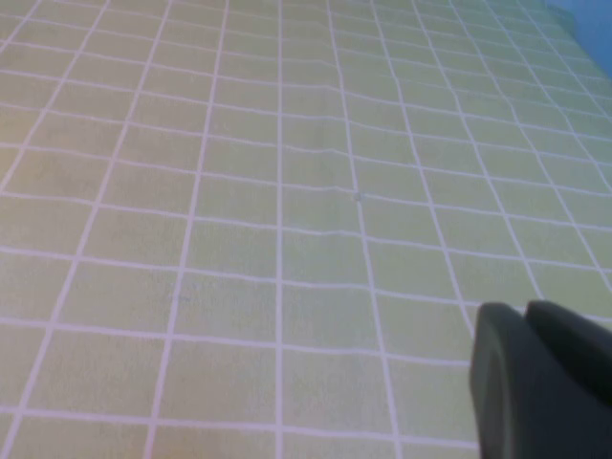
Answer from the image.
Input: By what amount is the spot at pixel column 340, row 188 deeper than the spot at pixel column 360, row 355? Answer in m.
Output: The spot at pixel column 340, row 188 is 0.09 m farther back.
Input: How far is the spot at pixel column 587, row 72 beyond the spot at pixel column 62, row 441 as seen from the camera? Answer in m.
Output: Around 0.39 m, I think.
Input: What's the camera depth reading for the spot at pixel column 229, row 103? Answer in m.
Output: Depth: 0.44 m.
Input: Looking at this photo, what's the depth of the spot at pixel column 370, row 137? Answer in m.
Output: About 0.45 m.
